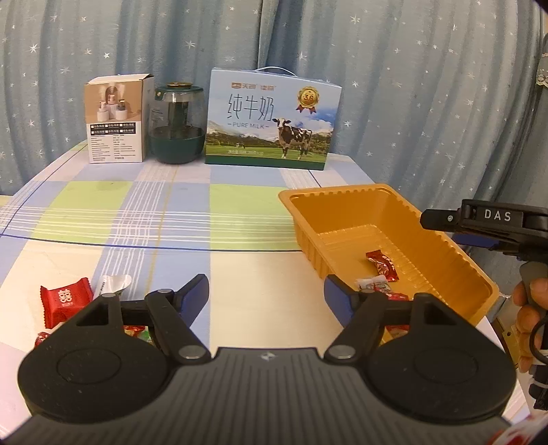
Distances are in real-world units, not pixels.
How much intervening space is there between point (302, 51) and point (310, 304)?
619 mm

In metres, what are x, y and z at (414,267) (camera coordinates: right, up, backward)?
(0.227, -0.078, -0.345)

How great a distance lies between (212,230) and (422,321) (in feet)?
1.05

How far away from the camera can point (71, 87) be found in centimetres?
53.7

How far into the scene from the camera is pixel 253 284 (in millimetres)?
293

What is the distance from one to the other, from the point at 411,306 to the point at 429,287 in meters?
0.30

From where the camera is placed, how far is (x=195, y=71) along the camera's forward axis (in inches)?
25.60

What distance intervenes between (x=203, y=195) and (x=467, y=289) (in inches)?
17.38

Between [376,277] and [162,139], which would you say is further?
[162,139]

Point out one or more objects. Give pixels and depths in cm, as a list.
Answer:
- red packet (65, 301): 18.9 cm
- red candy (383, 265): 32.0 cm
- orange tray (346, 193): 37.5 cm

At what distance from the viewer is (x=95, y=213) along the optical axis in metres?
0.34

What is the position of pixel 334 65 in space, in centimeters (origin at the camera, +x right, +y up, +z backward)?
(19.7, 44.4, -63.8)

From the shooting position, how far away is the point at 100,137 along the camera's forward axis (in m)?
0.45

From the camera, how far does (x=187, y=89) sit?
0.45 m

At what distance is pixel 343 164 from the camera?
660 millimetres

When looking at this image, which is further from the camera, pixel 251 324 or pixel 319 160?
pixel 319 160

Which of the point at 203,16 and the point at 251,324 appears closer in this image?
the point at 251,324

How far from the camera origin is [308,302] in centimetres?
28.0
